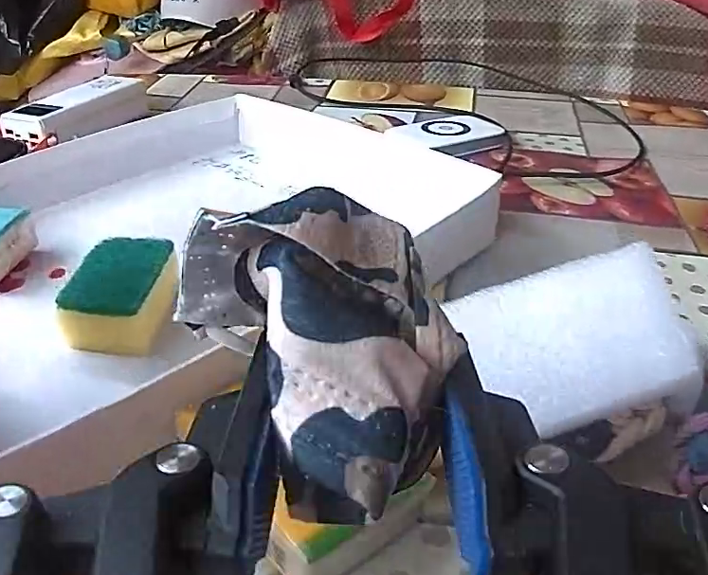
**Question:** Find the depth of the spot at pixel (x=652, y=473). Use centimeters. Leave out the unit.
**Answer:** 19.4

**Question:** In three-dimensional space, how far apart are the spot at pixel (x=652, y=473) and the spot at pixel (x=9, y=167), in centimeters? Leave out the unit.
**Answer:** 39.7

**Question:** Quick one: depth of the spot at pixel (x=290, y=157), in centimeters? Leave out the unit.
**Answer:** 42.0

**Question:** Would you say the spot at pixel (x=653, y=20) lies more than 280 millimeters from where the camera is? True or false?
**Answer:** True

